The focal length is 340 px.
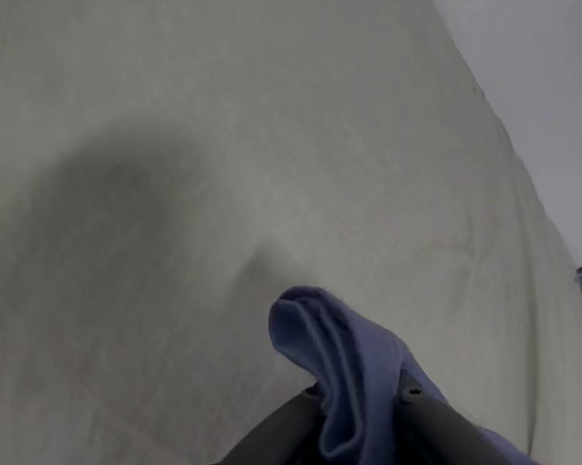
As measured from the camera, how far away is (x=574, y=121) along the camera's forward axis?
0.809 meters

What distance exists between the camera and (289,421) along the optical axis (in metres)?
0.079

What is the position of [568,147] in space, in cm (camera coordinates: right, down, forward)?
(94.8, -30.5, 87.0)

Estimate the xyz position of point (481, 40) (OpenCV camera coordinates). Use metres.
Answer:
(0.571, -0.622, 0.832)

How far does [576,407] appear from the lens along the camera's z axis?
1.566 feet

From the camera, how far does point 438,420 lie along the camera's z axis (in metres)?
0.070

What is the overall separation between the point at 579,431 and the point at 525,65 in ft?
3.481

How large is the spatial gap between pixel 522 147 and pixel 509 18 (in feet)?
1.502

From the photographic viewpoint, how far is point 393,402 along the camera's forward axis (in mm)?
85

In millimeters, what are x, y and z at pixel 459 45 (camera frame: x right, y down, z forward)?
(510, -611, 878)

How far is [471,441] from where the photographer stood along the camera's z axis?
60 millimetres

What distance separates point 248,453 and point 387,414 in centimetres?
3.9

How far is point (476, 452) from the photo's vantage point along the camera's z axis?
0.056 m

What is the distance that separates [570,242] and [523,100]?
66.2 cm

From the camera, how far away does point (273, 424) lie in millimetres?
79

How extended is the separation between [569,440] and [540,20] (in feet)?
3.732

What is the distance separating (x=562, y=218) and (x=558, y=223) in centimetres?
2.7

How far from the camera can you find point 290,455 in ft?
0.218
